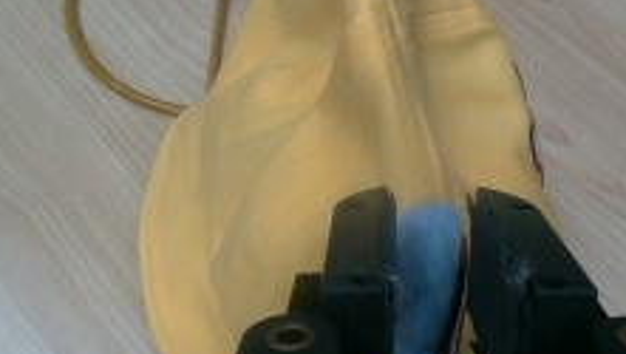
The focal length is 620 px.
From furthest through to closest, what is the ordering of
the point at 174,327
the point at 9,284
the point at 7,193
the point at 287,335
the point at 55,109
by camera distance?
the point at 55,109, the point at 7,193, the point at 9,284, the point at 174,327, the point at 287,335

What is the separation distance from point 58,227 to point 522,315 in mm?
239

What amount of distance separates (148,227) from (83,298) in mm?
38

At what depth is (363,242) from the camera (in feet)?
0.282

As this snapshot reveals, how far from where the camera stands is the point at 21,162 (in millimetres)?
287

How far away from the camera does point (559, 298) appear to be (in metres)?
0.072

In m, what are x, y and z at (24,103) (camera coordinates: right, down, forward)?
(-0.134, -0.034, 0.302)

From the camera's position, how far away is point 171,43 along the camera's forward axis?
0.319 metres

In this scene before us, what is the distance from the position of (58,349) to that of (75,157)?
0.287ft

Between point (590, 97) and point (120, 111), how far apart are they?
0.230 meters

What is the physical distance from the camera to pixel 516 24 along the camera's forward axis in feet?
1.068

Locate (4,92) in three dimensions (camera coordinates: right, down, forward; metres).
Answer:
(-0.144, -0.039, 0.306)

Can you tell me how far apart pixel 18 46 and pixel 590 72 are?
11.30 inches

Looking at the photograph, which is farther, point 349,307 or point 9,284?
point 9,284

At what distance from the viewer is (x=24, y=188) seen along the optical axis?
0.281 m

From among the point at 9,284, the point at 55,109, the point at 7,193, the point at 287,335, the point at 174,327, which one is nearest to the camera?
the point at 287,335

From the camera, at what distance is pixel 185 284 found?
9.49 inches

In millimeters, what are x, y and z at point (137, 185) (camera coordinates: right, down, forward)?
(-77, 4, 281)

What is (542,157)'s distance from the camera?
286mm

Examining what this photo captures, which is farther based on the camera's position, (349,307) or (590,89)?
(590,89)

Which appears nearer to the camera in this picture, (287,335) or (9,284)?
(287,335)

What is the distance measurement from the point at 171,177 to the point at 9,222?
2.86 inches

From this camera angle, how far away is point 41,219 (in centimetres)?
27.4
